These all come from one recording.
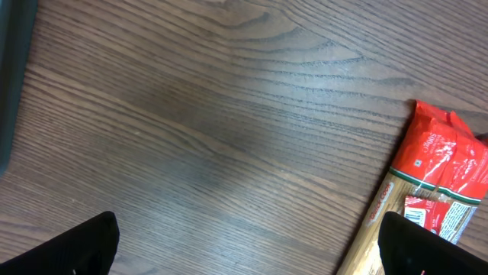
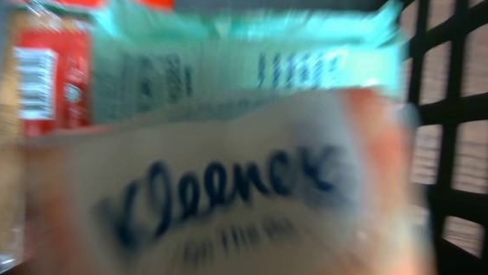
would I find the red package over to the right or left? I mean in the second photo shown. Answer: left
